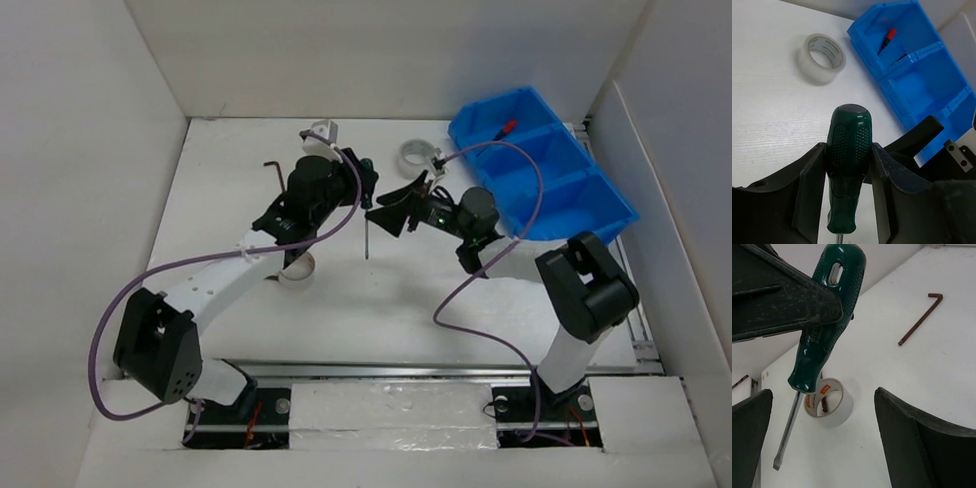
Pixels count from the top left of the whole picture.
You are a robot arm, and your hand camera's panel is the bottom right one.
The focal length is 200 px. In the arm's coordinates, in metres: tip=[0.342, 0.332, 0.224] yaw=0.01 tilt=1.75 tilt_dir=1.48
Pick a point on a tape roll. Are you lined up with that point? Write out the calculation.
Tape roll: pixel (831, 402)
Spot straight below the gripper: (822, 393)
Error right in the image ≈ -0.101 m, after correcting for the viewing angle (in raw pixels, the point is right of the landing spot)
Error up in the image ≈ 0.184 m, after correcting for the viewing angle (in raw pixels, the point is below the landing spot)
Image right, in the arm's axes = (cos(yaw), sin(yaw)) = (cos(0.01), sin(0.01)) = (1.000, 0.010)
Image up, in the arm's axes = (-sin(yaw), cos(yaw)) = (-0.010, 1.000)
Move = error right * image right + error up * image up = -0.101 * (1.000, 0.010) + 0.184 * (-0.010, 1.000) = (-0.103, 0.183) m
Target = tip + move = (0.342, 0.332) + (-0.103, 0.183) = (0.239, 0.515) m
Distance to move = sqrt((-0.103)^2 + 0.183^2) = 0.210 m
Lined up (within 0.02 m)? 0.210 >= 0.02, so no
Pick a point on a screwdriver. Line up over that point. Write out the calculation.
Screwdriver: pixel (814, 354)
Spot straight below the gripper: (822, 393)
Error right in the image ≈ 0.012 m, after correcting for the viewing angle (in raw pixels, the point is left of the landing spot)
Error up in the image ≈ 0.004 m
Image right, in the arm's axes = (cos(yaw), sin(yaw)) = (cos(0.01), sin(0.01)) = (1.000, 0.010)
Image up, in the arm's axes = (-sin(yaw), cos(yaw)) = (-0.010, 1.000)
Move = error right * image right + error up * image up = 0.012 * (1.000, 0.010) + 0.004 * (-0.010, 1.000) = (0.012, 0.004) m
Target = tip + move = (0.342, 0.332) + (0.012, 0.004) = (0.354, 0.336) m
Distance to move = sqrt(0.012^2 + 0.004^2) = 0.013 m
Already lined up (within 0.02 m)? 0.013 < 0.02, so yes
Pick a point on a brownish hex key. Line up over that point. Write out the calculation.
Brownish hex key: pixel (921, 319)
Spot straight below the gripper: (822, 393)
Error right in the image ≈ 0.135 m
Error up in the image ≈ 0.294 m
Image right, in the arm's axes = (cos(yaw), sin(yaw)) = (cos(0.01), sin(0.01)) = (1.000, 0.010)
Image up, in the arm's axes = (-sin(yaw), cos(yaw)) = (-0.010, 1.000)
Move = error right * image right + error up * image up = 0.135 * (1.000, 0.010) + 0.294 * (-0.010, 1.000) = (0.132, 0.295) m
Target = tip + move = (0.342, 0.332) + (0.132, 0.295) = (0.474, 0.627) m
Distance to move = sqrt(0.132^2 + 0.295^2) = 0.323 m
Already lined up (within 0.02 m)? 0.323 >= 0.02, so no
